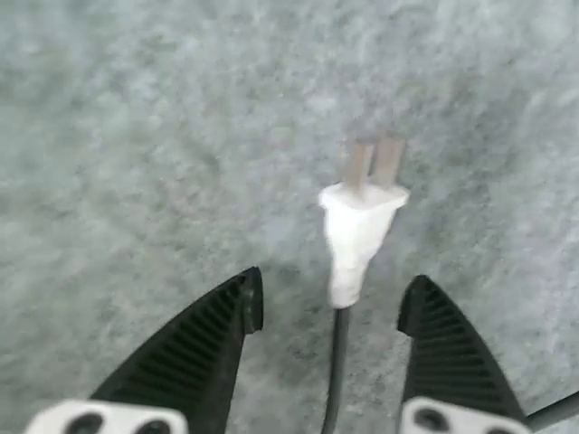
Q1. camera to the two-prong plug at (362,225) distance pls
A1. approx. 113 millimeters

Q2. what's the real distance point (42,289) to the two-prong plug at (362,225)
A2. approx. 95 millimeters

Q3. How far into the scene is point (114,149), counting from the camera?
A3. approx. 107 millimeters

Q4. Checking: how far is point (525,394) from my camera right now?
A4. approx. 176 millimeters

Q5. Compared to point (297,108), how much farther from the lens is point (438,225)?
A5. approx. 23 millimeters

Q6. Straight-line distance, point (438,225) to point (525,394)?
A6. approx. 100 millimeters

